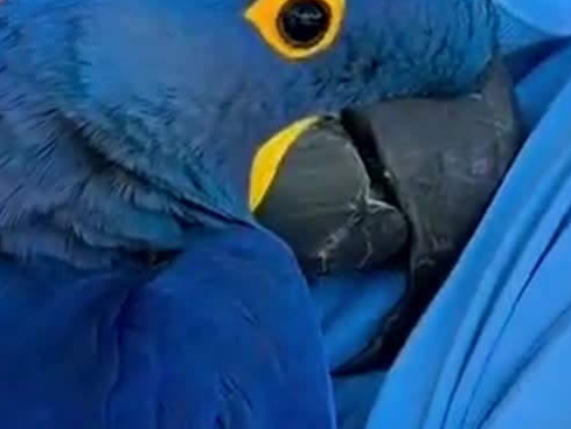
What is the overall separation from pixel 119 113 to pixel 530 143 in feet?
0.59

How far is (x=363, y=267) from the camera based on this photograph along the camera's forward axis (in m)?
0.69

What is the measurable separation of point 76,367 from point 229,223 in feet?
0.27

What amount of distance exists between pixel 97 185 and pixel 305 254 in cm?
9

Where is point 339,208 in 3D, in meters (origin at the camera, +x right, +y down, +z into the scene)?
(0.02, 0.00, 0.66)

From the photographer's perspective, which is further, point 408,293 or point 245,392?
point 408,293

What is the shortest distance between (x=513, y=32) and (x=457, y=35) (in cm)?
7

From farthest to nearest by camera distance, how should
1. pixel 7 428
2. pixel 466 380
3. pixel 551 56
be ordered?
1. pixel 551 56
2. pixel 466 380
3. pixel 7 428

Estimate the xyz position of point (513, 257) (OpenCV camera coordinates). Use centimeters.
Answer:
(8, 2, 68)

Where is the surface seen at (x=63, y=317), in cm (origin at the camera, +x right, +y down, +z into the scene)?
(-7, 3, 59)

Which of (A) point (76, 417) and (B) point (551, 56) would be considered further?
(B) point (551, 56)

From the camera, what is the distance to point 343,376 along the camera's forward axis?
706mm

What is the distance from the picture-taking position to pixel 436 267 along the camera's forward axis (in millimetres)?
700

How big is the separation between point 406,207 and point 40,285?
0.49 feet

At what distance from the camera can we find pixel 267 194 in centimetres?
66

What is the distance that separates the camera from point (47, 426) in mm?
563

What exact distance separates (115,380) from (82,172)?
84 millimetres

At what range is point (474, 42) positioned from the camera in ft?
2.28

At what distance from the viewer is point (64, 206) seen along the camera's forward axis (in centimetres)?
62

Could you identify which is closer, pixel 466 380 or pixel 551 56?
pixel 466 380

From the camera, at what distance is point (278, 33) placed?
66 cm

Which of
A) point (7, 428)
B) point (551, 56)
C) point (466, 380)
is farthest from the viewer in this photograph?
point (551, 56)

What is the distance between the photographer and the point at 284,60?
0.65m
